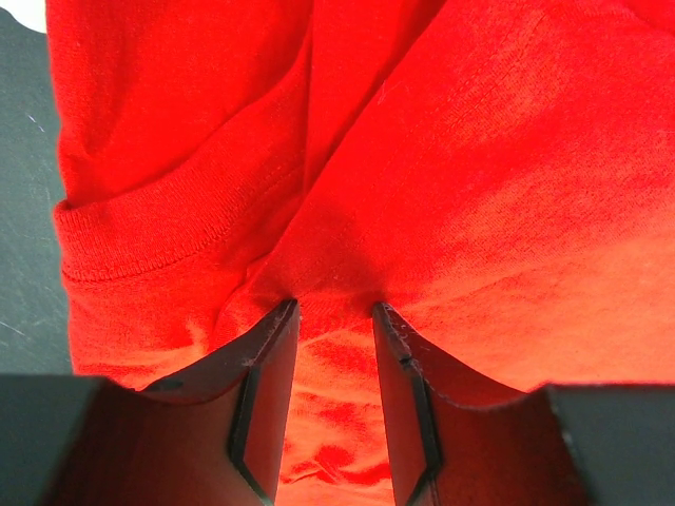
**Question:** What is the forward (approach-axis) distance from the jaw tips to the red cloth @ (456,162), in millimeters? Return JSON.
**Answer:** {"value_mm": 15}

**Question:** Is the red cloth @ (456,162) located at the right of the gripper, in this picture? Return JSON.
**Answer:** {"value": true}

